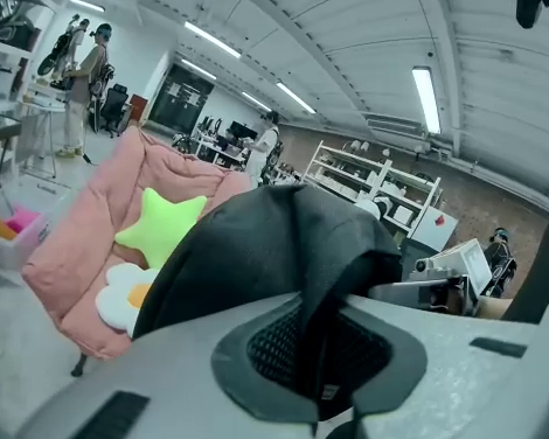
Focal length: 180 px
### between the spot at pixel 412,113 and the spot at pixel 407,323 which is further from camera
the spot at pixel 412,113

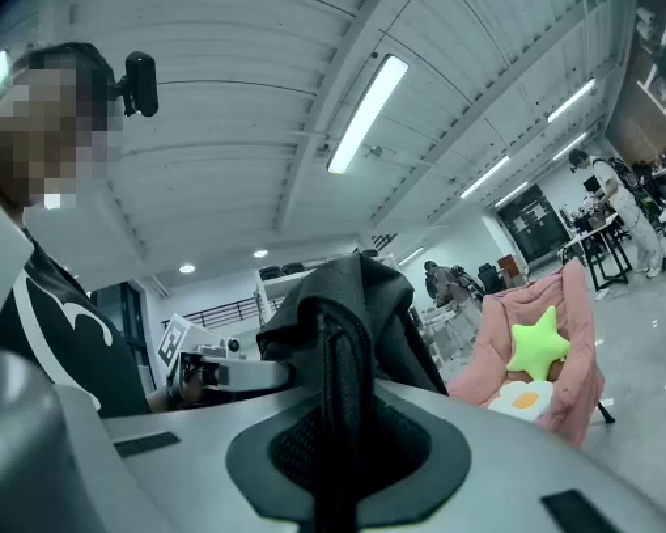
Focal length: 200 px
### between the spot at pixel 304,155 and the spot at pixel 462,149 which is further from camera
the spot at pixel 462,149

